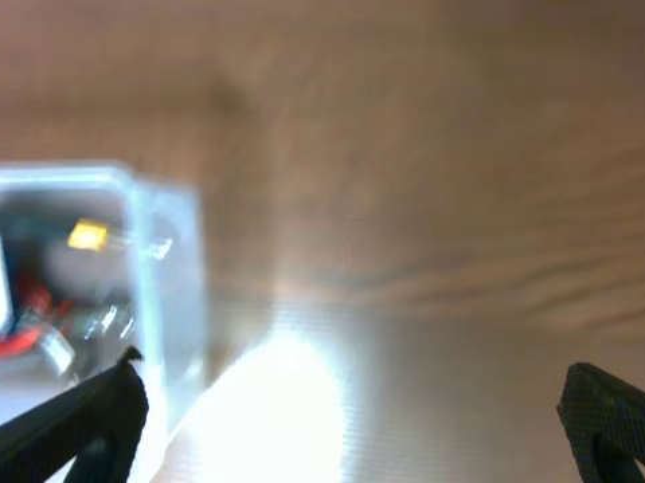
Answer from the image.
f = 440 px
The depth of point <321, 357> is 13.0 inches.
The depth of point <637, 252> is 11.0 inches.
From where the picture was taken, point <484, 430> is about 12.3 inches away.
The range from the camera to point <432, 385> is 12.5 inches.
